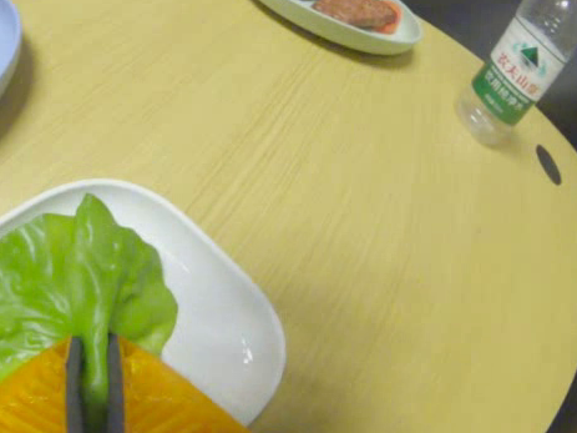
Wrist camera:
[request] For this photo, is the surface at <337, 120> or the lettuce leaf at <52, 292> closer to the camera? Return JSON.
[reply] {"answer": "lettuce leaf at <52, 292>"}
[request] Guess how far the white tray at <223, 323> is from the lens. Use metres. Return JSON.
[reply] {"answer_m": 0.180}
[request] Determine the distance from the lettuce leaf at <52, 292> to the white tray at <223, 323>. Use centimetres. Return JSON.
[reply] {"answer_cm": 7.8}
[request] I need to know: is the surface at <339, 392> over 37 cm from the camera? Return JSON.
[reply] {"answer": false}
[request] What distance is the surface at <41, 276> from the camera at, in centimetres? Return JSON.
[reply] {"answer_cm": 13.9}
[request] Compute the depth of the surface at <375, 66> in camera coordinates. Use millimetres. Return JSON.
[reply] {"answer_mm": 350}
